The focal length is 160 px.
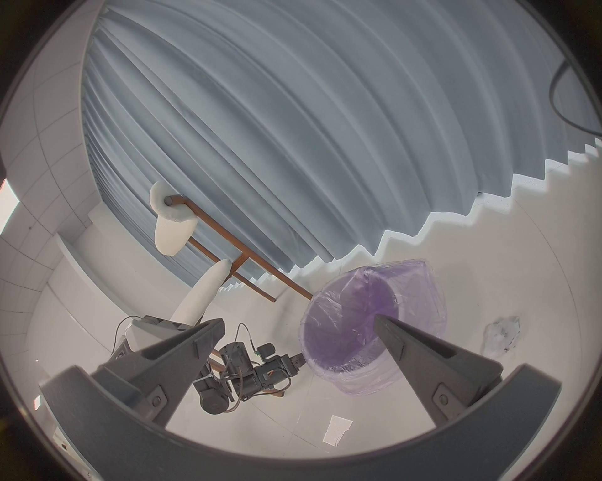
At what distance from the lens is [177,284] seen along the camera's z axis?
2731mm

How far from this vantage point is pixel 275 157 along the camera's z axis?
577 millimetres

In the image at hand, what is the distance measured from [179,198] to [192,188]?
1.477 ft

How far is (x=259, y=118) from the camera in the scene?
16.36 inches

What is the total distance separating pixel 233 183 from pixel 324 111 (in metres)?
0.50

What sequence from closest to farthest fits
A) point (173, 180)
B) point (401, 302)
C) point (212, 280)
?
point (401, 302)
point (212, 280)
point (173, 180)

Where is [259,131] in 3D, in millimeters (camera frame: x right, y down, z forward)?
(-154, -417, 535)

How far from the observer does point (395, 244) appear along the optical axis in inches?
24.57

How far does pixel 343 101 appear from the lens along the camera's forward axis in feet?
1.14

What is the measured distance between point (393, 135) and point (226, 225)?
93.9 centimetres

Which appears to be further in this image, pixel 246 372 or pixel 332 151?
pixel 332 151

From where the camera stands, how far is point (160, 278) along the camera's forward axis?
2.57 m

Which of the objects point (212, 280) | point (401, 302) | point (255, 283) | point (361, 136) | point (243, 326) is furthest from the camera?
point (255, 283)

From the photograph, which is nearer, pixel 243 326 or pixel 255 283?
pixel 243 326

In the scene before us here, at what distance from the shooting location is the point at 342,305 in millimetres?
354

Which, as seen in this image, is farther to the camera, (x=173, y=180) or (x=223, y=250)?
(x=223, y=250)

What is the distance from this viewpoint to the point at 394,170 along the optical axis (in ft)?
1.45

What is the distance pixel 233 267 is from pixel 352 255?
544 mm

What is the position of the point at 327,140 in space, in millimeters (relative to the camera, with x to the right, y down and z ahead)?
(96, -354, 512)

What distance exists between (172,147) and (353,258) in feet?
3.57

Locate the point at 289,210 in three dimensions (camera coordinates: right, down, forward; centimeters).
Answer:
(-4.3, -12.9, 67.2)

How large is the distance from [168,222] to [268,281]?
0.81m

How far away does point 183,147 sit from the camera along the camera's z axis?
603 mm
